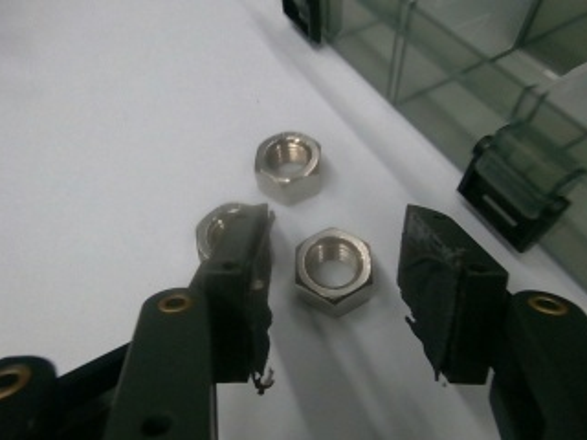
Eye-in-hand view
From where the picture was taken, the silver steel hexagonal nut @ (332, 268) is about 10.9 cm away.
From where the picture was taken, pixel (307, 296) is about 10.5 cm away.
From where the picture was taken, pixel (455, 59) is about 10.9 cm away.
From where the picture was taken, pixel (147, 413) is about 4.8 cm away.
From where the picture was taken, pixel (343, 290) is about 9.8 cm away.
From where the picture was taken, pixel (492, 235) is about 12.1 cm away.
